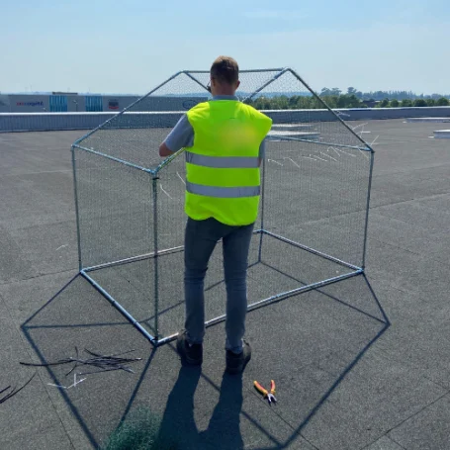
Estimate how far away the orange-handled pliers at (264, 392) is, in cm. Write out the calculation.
Opposite edges: (271, 379), (271, 404)
Real size parallel to the image plane ≈ 18.0 cm
Apparent size = 404 − 379 = 25 px
Focal length ≈ 490 px
Distance from the camera = focal length × real size / apparent size = 490 × 18.0 / 25 = 352.8 cm
